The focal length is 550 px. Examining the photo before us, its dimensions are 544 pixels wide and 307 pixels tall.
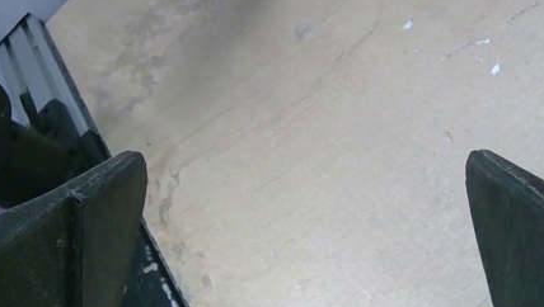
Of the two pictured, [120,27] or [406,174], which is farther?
[120,27]

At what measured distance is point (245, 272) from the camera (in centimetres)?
34.3

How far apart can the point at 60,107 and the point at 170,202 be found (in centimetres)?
19.5

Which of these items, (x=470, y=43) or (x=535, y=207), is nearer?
(x=535, y=207)

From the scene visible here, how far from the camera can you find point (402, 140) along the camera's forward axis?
0.319m

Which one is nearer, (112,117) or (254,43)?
(254,43)

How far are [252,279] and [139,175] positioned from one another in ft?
0.672

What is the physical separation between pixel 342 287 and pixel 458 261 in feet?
0.212

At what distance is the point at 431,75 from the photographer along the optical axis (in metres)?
0.326

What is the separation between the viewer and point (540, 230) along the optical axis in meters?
0.101

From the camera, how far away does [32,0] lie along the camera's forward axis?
65.9 centimetres

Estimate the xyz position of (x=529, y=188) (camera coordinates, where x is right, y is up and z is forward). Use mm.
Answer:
(52, -7, 109)

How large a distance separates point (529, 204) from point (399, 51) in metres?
0.255

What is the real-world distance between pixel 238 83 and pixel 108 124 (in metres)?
0.139

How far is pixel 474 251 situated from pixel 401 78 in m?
0.118

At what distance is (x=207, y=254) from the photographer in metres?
0.366

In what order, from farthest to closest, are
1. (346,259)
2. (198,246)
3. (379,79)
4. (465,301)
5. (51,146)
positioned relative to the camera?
(51,146) > (198,246) > (379,79) > (346,259) > (465,301)

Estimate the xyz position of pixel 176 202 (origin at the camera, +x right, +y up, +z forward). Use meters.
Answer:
(-0.067, -0.034, 0.403)

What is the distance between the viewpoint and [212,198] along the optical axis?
0.384 m

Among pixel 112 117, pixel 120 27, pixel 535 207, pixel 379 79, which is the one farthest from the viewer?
pixel 120 27

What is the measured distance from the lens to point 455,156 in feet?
0.972

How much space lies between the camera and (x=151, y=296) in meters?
0.372

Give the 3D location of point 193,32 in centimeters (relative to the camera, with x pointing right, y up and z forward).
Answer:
(-6.8, 10.6, 48.0)
